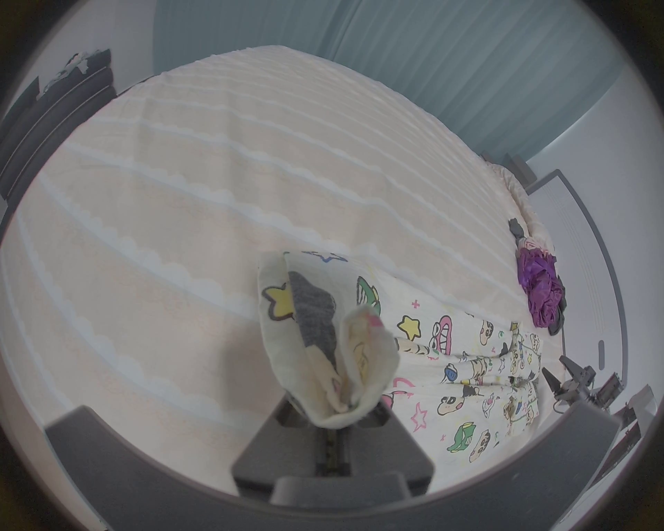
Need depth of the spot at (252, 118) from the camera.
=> about 19.7 cm
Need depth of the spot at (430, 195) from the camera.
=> about 27.5 cm
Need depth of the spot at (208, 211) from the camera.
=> about 13.3 cm
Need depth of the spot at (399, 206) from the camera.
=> about 22.7 cm
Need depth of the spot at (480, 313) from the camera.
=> about 21.5 cm
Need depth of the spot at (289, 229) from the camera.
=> about 15.5 cm
